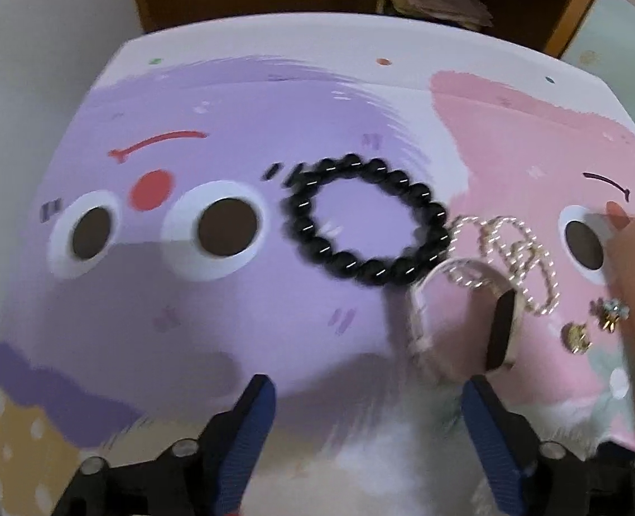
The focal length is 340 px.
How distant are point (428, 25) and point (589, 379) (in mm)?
396

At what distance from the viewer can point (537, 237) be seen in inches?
7.80

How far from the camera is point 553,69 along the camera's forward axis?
0.32 meters

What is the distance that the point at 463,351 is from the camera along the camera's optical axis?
16.5 centimetres

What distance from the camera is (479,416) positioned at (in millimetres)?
92

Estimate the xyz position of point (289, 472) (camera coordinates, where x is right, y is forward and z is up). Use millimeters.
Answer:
(-16, 139, -100)

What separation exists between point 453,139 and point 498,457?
22.4 cm

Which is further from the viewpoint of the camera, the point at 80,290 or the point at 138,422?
the point at 80,290

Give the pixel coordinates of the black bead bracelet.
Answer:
(367, 220)

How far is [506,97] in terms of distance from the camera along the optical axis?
0.27 m

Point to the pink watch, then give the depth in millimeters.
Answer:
(465,326), 171 millimeters

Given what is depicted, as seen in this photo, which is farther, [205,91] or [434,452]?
[205,91]

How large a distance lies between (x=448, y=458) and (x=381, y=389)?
0.05m

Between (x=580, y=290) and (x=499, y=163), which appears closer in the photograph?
(x=580, y=290)

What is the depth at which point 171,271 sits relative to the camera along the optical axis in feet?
0.61

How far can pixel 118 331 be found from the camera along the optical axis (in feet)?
0.56

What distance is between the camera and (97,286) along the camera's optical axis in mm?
181

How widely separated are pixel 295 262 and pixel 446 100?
19.5 cm

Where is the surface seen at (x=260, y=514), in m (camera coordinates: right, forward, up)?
(-0.032, 0.129, -0.120)
